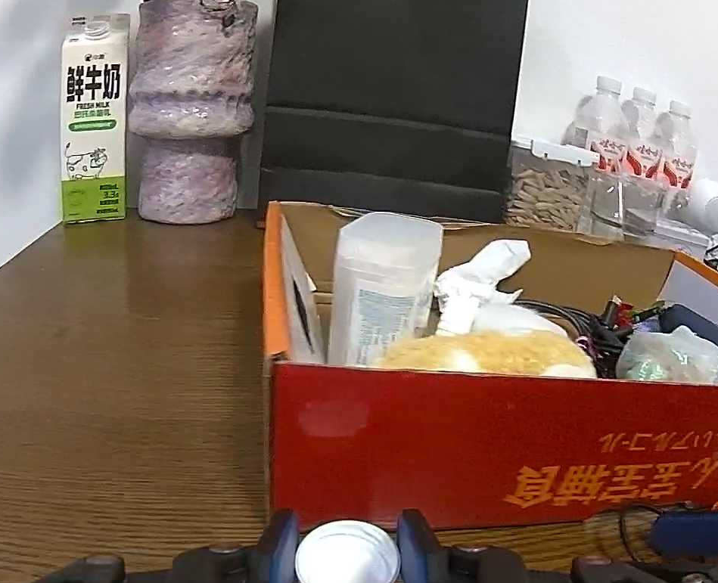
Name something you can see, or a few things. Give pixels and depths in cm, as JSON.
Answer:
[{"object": "milk carton", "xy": [95, 121], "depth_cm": 53.5}, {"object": "wooden counter", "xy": [52, 408], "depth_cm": 24.7}, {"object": "translucent container", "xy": [385, 287], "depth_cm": 25.8}, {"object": "purple vase", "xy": [192, 106], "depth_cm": 52.0}, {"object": "white bottle cap", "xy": [347, 578], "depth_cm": 12.6}, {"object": "black paper bag", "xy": [393, 75], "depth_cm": 54.7}]

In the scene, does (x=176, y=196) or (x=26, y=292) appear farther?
(x=176, y=196)

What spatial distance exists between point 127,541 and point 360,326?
0.14m

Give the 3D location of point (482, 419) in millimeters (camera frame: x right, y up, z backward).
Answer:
(40, -40, -175)

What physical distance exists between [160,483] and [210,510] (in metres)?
0.03

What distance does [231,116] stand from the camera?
543mm

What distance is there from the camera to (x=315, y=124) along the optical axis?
554 millimetres

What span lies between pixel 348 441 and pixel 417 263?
0.389 ft

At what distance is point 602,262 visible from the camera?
0.41 m

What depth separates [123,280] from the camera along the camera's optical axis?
16.39 inches

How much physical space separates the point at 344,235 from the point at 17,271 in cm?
31.8

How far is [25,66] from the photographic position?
23.01 inches

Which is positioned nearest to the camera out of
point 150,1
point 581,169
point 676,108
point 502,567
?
point 502,567

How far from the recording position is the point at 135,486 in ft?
0.67

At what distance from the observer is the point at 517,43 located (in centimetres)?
53.6

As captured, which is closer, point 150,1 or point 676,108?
point 150,1

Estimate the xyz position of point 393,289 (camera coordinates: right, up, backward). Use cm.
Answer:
(1.6, 0.1, -25.9)

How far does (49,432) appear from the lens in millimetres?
229
